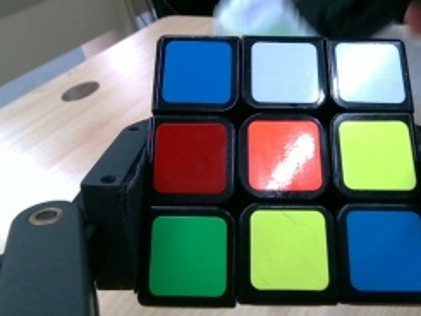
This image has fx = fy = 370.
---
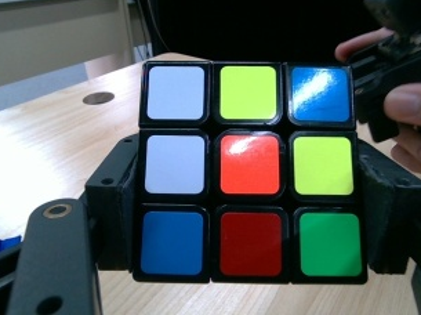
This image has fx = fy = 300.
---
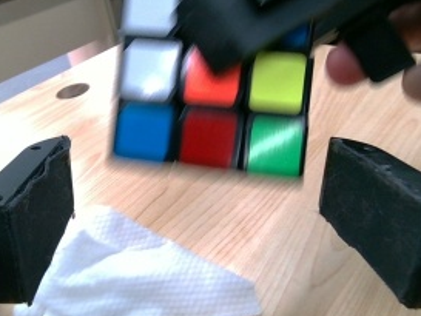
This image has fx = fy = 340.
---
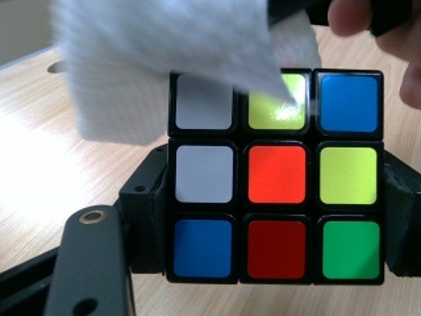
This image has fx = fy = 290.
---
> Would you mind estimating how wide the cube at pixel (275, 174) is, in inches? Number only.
2.4
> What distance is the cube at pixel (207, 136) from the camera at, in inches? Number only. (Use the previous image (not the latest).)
3.8
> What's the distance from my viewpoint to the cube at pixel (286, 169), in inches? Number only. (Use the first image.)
3.3
